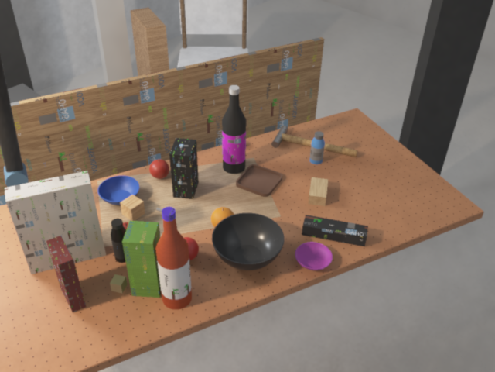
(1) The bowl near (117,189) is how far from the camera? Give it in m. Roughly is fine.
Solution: Approximately 1.7 metres.
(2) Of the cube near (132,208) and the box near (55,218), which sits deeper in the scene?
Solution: The cube.
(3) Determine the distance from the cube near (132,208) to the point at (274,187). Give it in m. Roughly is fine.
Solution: Approximately 0.5 metres.
